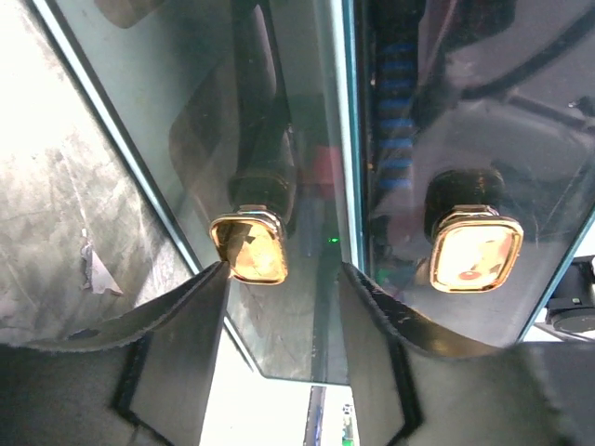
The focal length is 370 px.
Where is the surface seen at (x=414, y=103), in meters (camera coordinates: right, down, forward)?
(0.033, -0.034, 0.102)

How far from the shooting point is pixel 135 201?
0.141m

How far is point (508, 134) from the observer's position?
104 millimetres

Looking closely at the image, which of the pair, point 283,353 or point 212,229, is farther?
point 283,353

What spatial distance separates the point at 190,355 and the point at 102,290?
0.049 metres

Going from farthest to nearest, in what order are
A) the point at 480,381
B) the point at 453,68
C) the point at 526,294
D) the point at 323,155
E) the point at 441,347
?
the point at 526,294
the point at 323,155
the point at 453,68
the point at 441,347
the point at 480,381

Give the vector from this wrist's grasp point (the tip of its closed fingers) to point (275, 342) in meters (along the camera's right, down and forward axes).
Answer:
(-0.007, 0.054, 0.074)

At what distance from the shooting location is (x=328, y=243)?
0.148 m

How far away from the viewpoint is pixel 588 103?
95 mm

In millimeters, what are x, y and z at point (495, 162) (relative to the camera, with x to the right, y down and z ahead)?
(61, -19, 111)

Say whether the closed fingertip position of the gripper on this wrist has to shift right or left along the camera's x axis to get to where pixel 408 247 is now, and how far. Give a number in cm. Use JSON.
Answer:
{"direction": "right", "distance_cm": 5.0}

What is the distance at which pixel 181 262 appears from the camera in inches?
6.84

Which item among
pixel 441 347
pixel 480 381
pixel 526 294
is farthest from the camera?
pixel 526 294

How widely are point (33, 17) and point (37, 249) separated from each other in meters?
0.064

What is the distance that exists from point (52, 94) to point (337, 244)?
10.8 cm

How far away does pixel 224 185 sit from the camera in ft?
0.442

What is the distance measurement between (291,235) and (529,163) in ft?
0.280

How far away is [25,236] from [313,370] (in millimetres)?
194

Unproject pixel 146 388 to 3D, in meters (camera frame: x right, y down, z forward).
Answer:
(-0.029, 0.031, 0.069)

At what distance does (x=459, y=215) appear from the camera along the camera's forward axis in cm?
11.9

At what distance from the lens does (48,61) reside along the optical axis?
0.103m

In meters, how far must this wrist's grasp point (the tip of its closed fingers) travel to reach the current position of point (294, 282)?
0.026

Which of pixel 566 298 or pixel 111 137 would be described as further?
pixel 566 298

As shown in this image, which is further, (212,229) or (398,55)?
(212,229)

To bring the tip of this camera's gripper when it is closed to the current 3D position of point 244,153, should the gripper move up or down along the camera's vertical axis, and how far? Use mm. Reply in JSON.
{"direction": "up", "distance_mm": 42}

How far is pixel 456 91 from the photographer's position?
98 mm

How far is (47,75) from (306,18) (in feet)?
0.247
